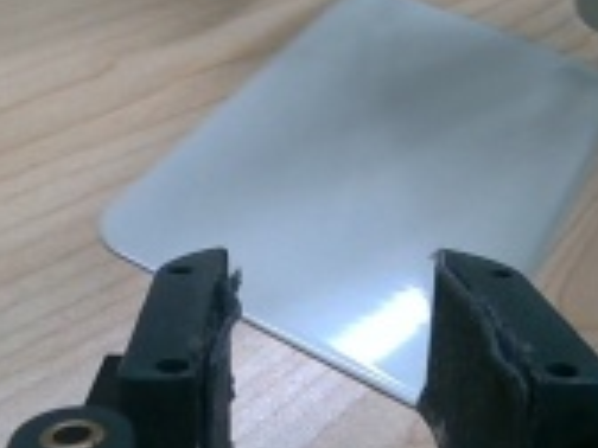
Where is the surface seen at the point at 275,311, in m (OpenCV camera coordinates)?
(-0.005, 0.018, 0.155)

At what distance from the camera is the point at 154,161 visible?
183 mm

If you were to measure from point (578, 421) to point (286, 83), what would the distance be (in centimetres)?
15.3

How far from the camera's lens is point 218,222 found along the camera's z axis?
0.171 meters

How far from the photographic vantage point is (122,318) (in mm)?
149

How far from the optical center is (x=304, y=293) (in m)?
0.159

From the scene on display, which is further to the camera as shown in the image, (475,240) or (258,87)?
(258,87)

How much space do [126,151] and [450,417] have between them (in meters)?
0.117

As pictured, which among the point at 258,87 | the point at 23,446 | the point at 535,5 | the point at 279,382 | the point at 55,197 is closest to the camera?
the point at 23,446

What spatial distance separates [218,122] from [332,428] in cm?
8.9

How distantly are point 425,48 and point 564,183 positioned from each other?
0.206 ft

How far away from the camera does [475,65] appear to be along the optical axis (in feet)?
0.750

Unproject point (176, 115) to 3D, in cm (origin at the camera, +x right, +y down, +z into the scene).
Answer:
(-3.1, -2.7, 19.6)

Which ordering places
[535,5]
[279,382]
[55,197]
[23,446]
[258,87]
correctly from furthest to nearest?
[535,5], [258,87], [55,197], [279,382], [23,446]

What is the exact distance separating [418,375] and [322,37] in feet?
0.387

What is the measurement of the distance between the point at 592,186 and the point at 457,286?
0.116 m

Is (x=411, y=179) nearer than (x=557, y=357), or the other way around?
(x=557, y=357)

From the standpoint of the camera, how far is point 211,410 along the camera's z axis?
7.6 cm

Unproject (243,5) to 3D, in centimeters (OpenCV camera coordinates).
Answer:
(-1.7, -6.6, 23.9)

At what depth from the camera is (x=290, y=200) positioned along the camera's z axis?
17.8 centimetres

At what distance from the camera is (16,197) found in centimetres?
16.9

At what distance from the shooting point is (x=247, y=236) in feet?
0.554

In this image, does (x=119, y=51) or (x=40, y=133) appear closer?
(x=40, y=133)
